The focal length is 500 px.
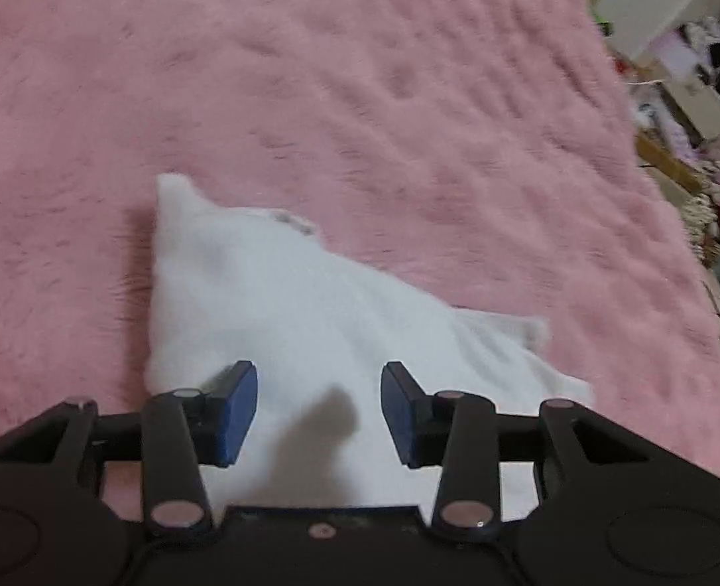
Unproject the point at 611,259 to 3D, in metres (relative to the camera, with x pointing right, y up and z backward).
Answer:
(0.247, 0.028, -0.441)

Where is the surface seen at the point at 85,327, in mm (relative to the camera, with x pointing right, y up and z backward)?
(-113, -16, -183)

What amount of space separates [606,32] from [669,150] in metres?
0.514

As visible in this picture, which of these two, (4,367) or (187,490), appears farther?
(4,367)

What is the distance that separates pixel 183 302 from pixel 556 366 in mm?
254

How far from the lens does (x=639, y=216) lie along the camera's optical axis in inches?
20.33

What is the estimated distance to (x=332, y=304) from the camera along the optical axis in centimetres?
21.8

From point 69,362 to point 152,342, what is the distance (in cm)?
3.9

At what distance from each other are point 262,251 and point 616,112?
0.702 metres

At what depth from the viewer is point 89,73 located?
9.86 inches

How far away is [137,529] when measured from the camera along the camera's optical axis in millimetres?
61

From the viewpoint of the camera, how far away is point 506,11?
2.202 feet

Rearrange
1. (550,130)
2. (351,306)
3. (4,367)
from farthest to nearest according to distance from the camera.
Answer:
1. (550,130)
2. (351,306)
3. (4,367)

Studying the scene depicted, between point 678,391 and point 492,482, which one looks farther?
point 678,391

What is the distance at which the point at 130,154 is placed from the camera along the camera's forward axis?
9.44 inches

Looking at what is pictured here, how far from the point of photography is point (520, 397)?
241mm

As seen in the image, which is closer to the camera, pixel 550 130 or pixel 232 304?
pixel 232 304

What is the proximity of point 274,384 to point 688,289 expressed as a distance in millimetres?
506

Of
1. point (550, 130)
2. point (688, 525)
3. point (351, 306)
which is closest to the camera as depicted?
point (688, 525)

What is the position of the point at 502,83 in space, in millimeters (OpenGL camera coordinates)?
(184, 261, -568)

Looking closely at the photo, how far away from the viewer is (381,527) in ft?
0.214

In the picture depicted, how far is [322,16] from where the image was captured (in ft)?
1.413

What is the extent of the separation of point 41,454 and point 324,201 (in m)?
0.243
